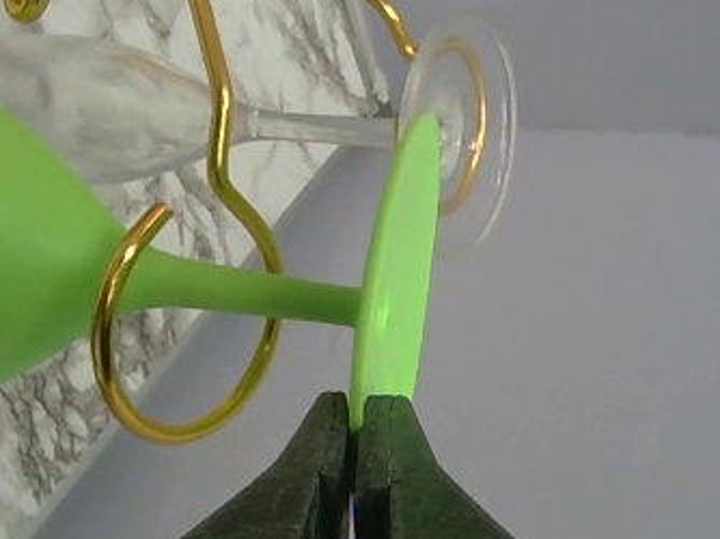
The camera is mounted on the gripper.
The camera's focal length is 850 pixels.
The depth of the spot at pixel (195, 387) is 61 cm.
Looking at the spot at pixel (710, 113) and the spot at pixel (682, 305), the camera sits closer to the spot at pixel (682, 305).
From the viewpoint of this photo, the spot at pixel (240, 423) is 58 cm away.
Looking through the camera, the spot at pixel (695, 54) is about 64 cm away.
